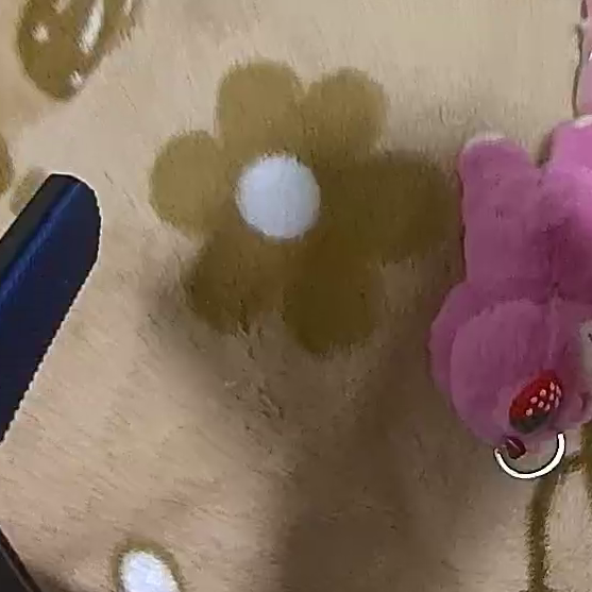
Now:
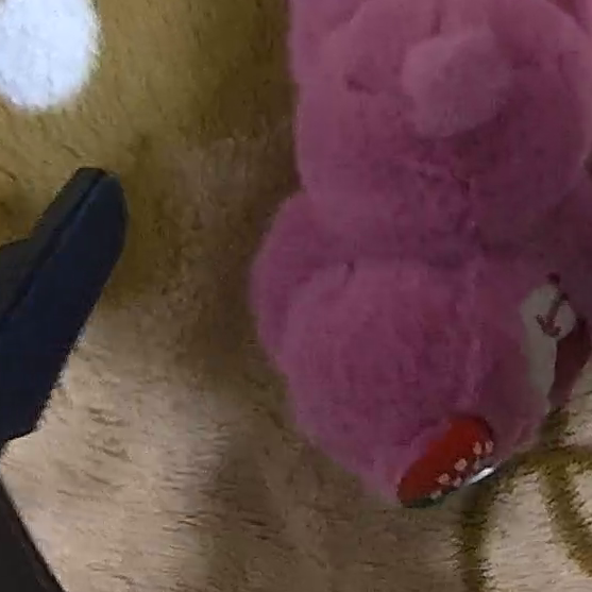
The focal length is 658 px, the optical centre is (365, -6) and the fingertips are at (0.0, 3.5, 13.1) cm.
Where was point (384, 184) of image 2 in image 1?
[513, 261]
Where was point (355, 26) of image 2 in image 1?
[501, 187]
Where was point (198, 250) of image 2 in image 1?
[384, 322]
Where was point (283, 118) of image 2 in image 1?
[442, 244]
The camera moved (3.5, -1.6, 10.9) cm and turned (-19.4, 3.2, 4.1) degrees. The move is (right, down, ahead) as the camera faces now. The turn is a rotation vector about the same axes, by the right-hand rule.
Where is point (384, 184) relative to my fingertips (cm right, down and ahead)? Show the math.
In image 1: (513, 261)
Lens distortion: too large to triangulate
Estimated depth ≈ 9.8 cm
Right of the camera = (x − centre x) × depth / focal length = (384 − 365) × 9.8 / 658 = 0.3 cm
Down from the camera = (y − centre y) × depth / focal length = (184 − (-6)) × 9.8 / 658 = 2.8 cm
From the fingertips = (right, down, depth) − fingertips = (0.3, 2.8, 9.8) − (0.0, 3.5, 13.1) = (0.3, -0.7, -3.3) cm
Is that point where the fingertips would close? maybe
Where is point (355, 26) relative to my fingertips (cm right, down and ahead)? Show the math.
In image 1: (501, 187)
Lens distortion: too large to triangulate
Estimated depth ≈ 11.3 cm
Right of the camera = (x − centre x) × depth / focal length = (355 − 365) × 11.3 / 658 = -0.2 cm
Down from the camera = (y − centre y) × depth / focal length = (26 − (-6)) × 11.3 / 658 = 0.5 cm
From the fingertips = (right, down, depth) − fingertips = (-0.2, 0.5, 11.3) − (0.0, 3.5, 13.1) = (-0.2, -3.0, -1.8) cm
Is that point where the fingertips would close? no
